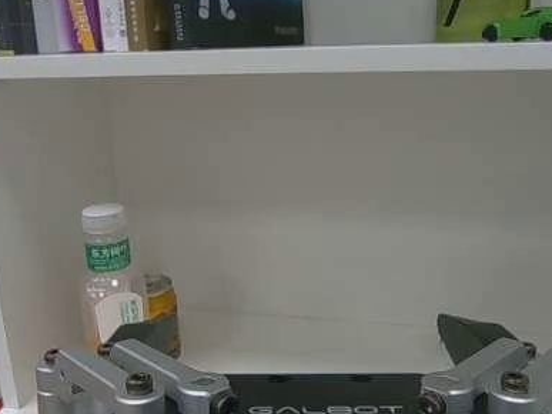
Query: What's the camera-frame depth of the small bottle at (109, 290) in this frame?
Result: Approximately 0.526 metres
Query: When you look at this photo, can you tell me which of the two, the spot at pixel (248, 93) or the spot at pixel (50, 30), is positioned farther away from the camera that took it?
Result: The spot at pixel (248, 93)
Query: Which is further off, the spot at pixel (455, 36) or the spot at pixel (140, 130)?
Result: The spot at pixel (140, 130)
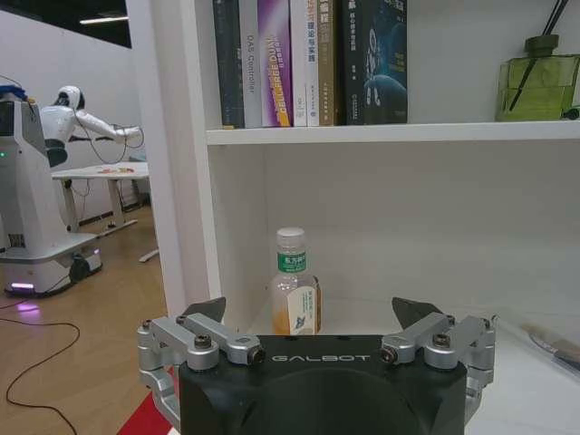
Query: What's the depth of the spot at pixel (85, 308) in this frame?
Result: Approximately 2.282 metres
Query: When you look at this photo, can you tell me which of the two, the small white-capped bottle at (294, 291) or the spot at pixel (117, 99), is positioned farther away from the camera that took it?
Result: The spot at pixel (117, 99)
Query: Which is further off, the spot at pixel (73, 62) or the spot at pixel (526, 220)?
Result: The spot at pixel (73, 62)
